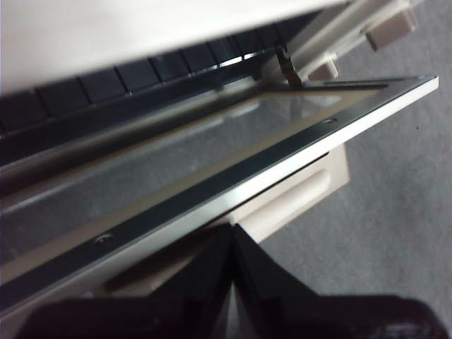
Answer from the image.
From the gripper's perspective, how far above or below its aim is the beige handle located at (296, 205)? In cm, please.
0.2 cm up.
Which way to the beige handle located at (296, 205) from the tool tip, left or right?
Pretty sure it's right.
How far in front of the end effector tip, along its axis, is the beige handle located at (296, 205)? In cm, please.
The beige handle located at (296, 205): 3.1 cm.
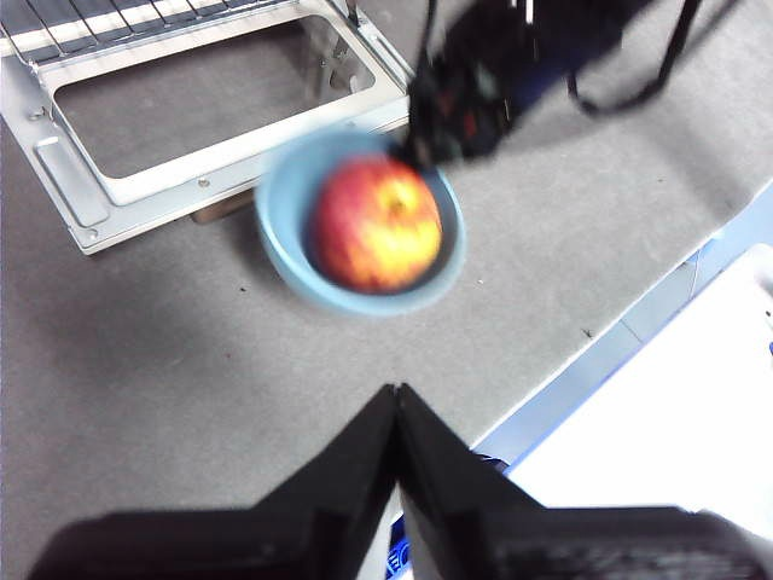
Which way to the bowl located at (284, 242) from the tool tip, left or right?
Pretty sure it's left.
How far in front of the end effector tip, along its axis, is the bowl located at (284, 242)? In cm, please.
The bowl located at (284, 242): 20.1 cm.
